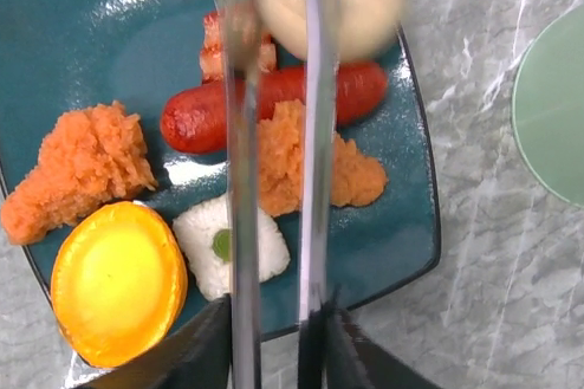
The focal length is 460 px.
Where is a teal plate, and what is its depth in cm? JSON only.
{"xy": [64, 39], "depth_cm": 19.6}
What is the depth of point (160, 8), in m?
0.202
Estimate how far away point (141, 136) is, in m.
0.187
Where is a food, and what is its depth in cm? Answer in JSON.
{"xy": [92, 163], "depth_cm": 17.5}
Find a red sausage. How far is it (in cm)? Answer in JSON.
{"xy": [193, 121], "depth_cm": 18.0}
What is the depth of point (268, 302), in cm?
21.2
